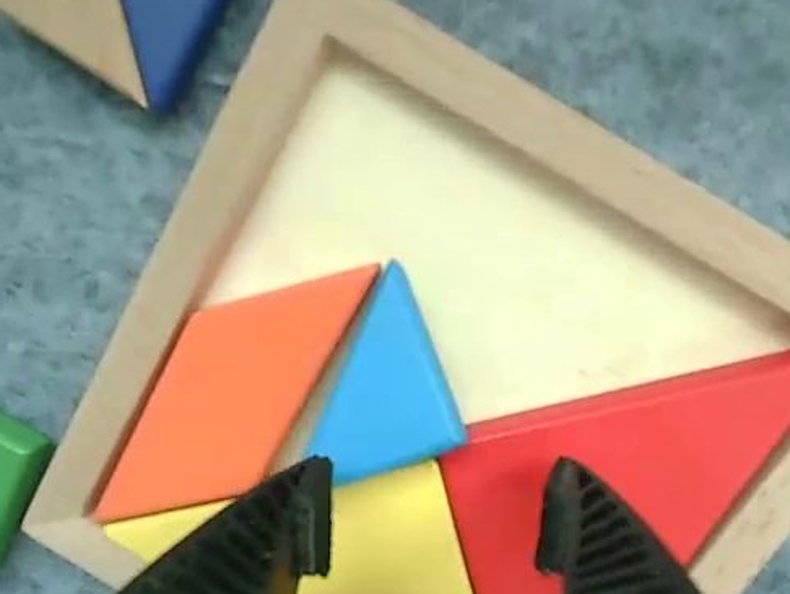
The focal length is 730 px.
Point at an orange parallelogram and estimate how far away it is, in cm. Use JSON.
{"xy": [238, 381], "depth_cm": 13.3}
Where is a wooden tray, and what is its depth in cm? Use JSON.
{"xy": [238, 161], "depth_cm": 12.5}
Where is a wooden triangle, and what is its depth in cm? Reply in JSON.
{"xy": [67, 2], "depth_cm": 12.3}
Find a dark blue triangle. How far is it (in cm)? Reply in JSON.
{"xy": [182, 8], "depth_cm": 12.1}
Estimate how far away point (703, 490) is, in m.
0.126
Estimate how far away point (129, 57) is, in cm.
12.4
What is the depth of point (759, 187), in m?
0.124
